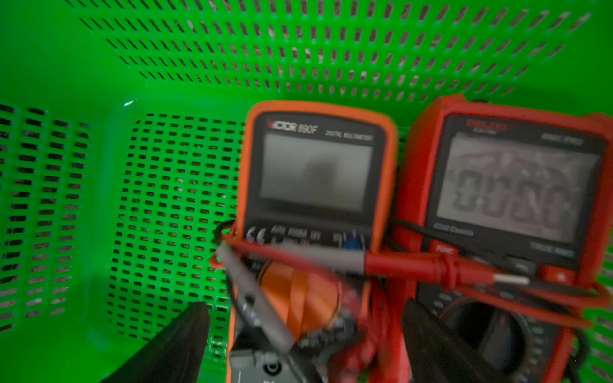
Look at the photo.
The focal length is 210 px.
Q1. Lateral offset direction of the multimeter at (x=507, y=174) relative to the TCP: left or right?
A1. right

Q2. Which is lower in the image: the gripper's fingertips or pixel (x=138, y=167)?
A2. the gripper's fingertips

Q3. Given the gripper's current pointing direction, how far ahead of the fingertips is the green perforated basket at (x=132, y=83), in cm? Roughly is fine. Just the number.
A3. 11

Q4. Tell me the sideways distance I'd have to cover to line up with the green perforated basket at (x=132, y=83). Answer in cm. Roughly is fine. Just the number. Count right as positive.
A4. -13

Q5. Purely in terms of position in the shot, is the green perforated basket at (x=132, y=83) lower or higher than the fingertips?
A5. higher

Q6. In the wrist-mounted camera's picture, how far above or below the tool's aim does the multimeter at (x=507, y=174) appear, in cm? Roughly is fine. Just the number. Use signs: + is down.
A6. -5

